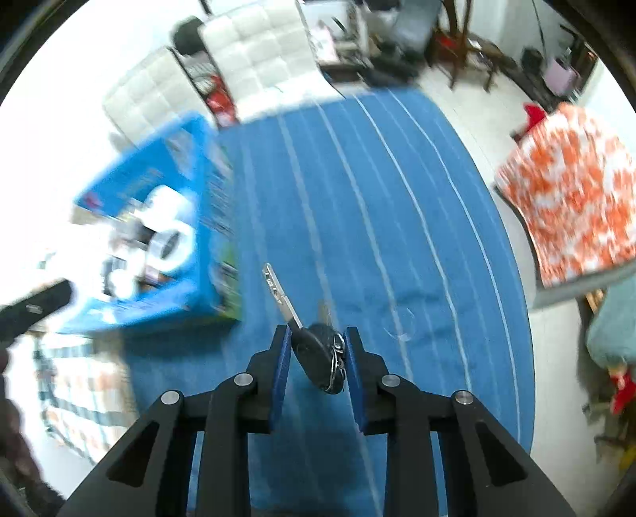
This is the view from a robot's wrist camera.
In camera coordinates, the point at (436, 332) has a depth of 24.7 cm.
In this image, the depth of the point at (429, 286) is roughly 26.0 cm.
Relative to the camera, the point at (338, 420) sits at a depth of 23.6 cm.
The z-distance from the camera to the point at (172, 185) is 30.5 cm.
The z-distance from the camera to the point at (297, 476) is 22.2 cm.
Relative to the camera, the point at (335, 468) sits at a depth of 21.9 cm.
